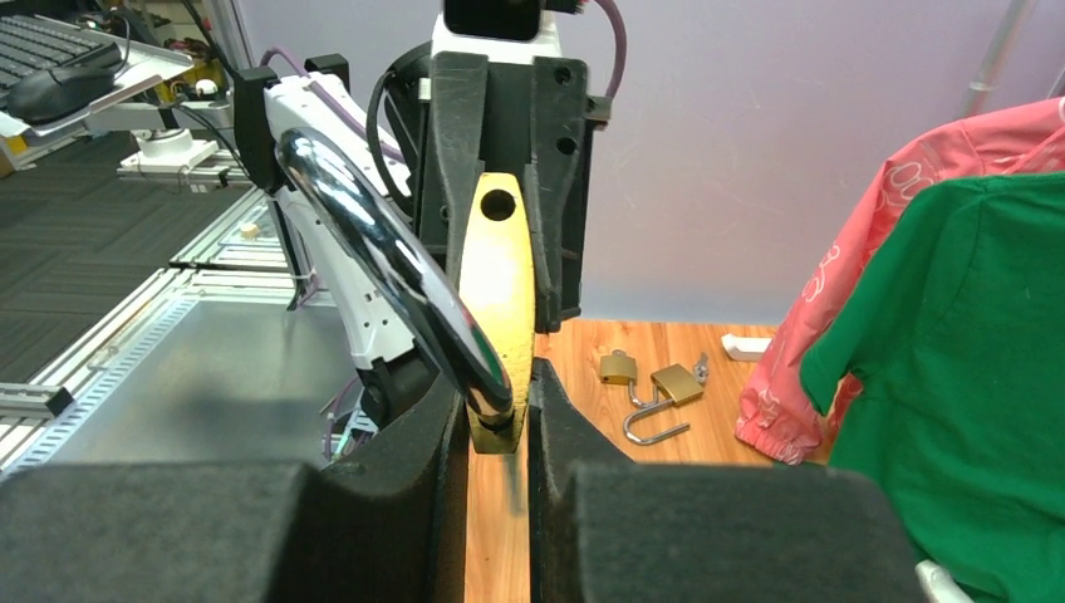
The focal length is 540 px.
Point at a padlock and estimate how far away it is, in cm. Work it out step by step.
Position in the image: (675, 380)
Edge pixels: (662, 369), (691, 398)
Apparent size = √((691 - 662)² + (398 - 369)²) = 41 px
Actual size ≈ 5.4 cm
Depth = focal length · actual size / apparent size = 540 · 5.4 / 41 = 71.1 cm
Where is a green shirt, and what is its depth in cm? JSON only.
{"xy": [945, 333], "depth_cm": 42.8}
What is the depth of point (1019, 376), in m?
0.408
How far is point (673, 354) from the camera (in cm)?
77.3
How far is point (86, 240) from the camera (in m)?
2.550
